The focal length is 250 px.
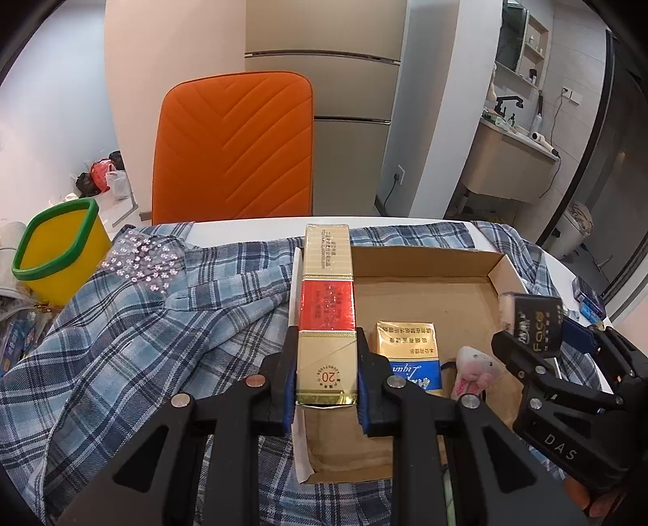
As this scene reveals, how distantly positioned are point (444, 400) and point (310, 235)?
93mm

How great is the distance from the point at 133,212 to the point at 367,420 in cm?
211.6

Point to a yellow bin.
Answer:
[56, 251]

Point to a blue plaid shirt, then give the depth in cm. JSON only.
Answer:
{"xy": [133, 324], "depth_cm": 16.3}

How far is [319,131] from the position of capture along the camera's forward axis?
77.4cm

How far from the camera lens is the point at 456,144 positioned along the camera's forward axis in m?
0.921

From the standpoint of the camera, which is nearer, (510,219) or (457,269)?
(457,269)

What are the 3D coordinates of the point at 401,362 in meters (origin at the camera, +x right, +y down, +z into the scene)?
(0.059, 0.070, 0.172)

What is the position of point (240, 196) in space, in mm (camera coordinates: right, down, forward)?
(-167, -150, 472)

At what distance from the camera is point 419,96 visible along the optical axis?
2.985ft

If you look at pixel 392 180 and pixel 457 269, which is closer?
pixel 457 269

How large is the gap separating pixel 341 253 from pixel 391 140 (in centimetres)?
145.4

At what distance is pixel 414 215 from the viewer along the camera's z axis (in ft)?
4.055

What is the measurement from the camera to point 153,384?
0.139m

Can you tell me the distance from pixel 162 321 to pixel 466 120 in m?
1.239

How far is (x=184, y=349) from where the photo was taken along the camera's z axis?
0.169m

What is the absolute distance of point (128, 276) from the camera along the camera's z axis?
0.634 ft

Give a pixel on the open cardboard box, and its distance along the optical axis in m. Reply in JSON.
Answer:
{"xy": [421, 259], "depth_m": 0.233}

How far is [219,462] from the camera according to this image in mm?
41

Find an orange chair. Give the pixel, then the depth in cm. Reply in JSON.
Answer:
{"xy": [234, 150], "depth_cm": 41.4}

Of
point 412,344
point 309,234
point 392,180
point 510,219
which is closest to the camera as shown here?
point 309,234
